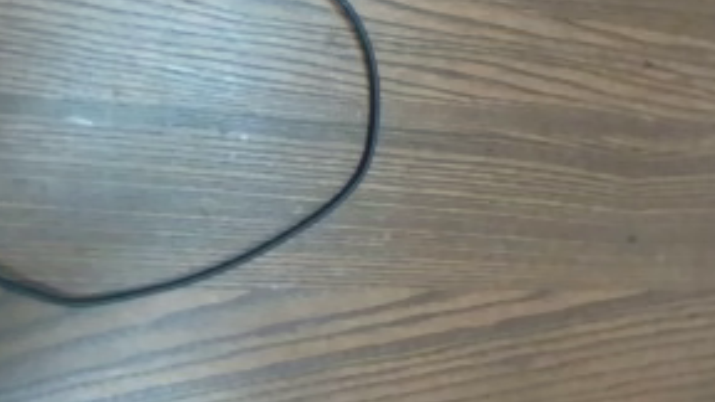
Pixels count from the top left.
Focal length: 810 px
The picture puts pixel (336, 117) at a depth of 16.9 inches.
The straight-line distance between pixel (83, 306) and pixel (276, 338) is 4.0 inches.
The picture puts pixel (420, 194) at a depth of 17.9 inches.
A straight line from pixel (264, 400) to pixel (336, 117) would be 6.1 inches long.
The estimated distance from pixel (420, 83) to pixel (480, 246) is 4.0 inches.
From the lens, pixel (480, 246) is about 18.6 inches away.
The range from the camera to pixel (264, 400) is 17.0 inches.
